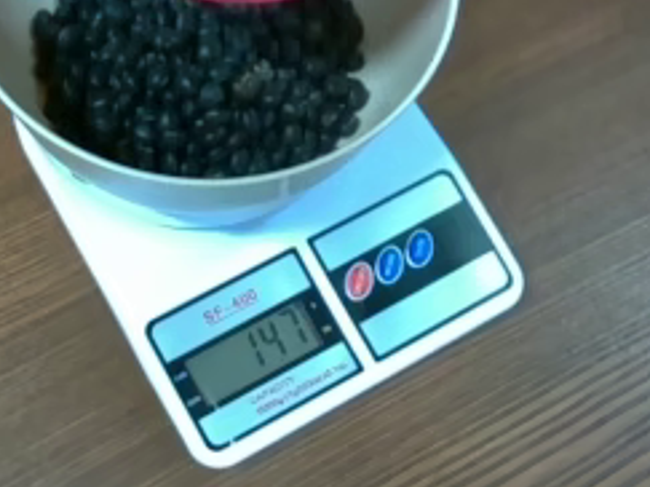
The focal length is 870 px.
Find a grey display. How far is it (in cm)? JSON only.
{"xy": [276, 341], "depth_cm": 33.3}
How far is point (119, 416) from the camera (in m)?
0.34
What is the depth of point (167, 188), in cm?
26.2
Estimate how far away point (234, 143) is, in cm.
31.9
